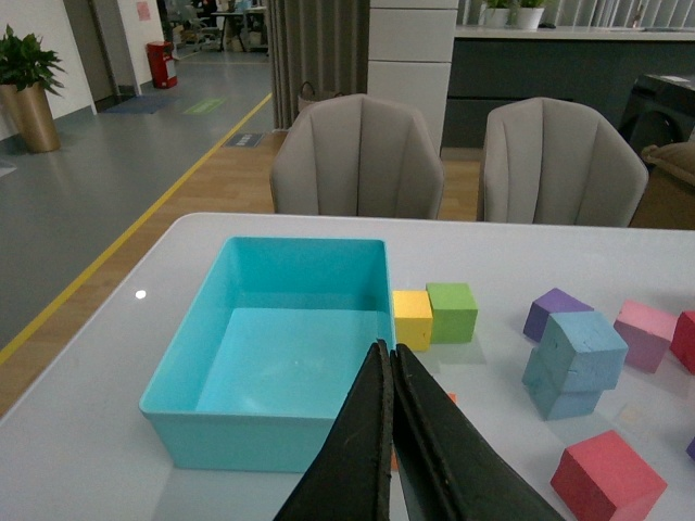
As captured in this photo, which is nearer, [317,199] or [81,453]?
[81,453]

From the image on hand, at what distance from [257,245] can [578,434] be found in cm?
47.6

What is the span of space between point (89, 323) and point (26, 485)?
252 mm

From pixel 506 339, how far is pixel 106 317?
58.4 centimetres

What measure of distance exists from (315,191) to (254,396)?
0.710 m

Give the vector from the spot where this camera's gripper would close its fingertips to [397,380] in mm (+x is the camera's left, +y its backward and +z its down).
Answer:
(-1, 17, 1)

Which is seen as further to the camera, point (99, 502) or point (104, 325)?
point (104, 325)

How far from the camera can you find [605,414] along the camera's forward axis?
1.642ft

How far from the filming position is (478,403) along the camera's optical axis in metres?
0.514

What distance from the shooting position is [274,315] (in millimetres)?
643

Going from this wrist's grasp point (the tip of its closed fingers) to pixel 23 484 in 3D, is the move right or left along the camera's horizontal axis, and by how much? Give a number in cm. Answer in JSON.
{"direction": "left", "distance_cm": 32.9}

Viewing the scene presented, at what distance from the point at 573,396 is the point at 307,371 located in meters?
0.308

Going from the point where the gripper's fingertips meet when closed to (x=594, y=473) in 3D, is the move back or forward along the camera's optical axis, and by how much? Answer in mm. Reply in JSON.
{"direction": "forward", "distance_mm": 272}

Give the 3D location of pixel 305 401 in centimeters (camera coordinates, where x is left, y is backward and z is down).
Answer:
(4.9, -51.1, 15.9)

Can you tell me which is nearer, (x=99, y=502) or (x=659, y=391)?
(x=99, y=502)

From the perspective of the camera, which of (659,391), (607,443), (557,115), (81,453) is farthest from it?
(557,115)

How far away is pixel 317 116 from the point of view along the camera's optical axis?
1.053 metres

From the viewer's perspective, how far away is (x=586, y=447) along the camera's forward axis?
1.297 ft

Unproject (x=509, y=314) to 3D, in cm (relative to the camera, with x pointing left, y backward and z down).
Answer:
(-24.7, -65.6, 7.3)

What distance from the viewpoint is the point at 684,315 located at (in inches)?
22.06

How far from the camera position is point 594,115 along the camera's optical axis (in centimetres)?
105.8

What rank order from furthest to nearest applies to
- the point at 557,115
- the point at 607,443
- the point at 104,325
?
the point at 557,115
the point at 104,325
the point at 607,443

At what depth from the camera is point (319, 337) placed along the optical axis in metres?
0.605

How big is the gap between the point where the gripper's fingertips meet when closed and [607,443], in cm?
40.3

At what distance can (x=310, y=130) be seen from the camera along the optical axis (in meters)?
1.061

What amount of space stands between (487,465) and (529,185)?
1.136 metres

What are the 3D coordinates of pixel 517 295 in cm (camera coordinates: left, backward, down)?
(-27.5, -69.8, 4.8)
